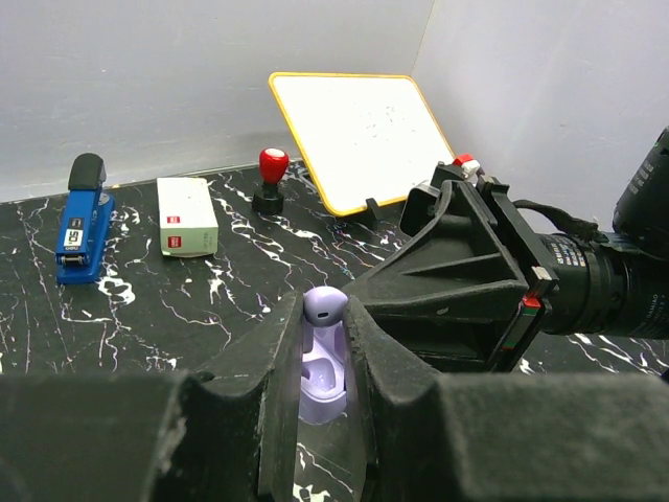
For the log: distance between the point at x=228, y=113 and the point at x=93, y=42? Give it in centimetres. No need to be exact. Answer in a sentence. The distance is about 19 cm.
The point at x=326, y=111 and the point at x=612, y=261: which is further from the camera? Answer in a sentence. It's the point at x=326, y=111.
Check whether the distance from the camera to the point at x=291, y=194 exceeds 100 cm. nope
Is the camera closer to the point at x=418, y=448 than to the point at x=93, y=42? yep
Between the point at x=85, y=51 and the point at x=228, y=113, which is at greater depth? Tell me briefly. the point at x=228, y=113
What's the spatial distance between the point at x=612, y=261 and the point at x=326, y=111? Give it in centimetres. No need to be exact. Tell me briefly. Around 42 cm.
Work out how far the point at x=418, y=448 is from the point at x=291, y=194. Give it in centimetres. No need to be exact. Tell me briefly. About 55 cm.
